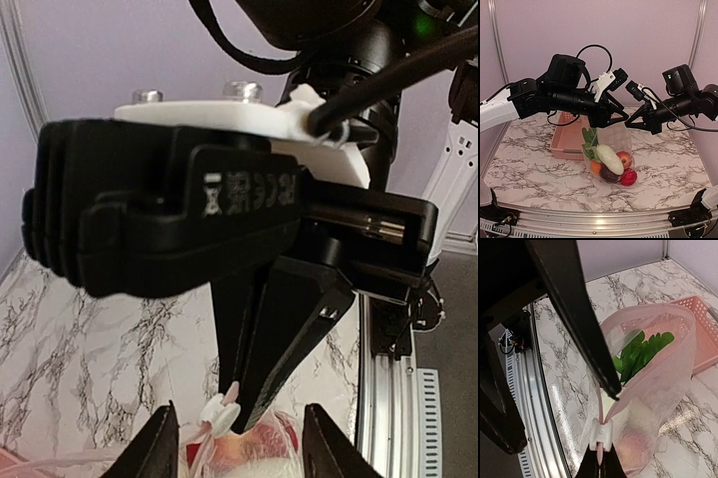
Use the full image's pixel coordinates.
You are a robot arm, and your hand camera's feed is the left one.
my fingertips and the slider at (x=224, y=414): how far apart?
Distance is 2.5cm.
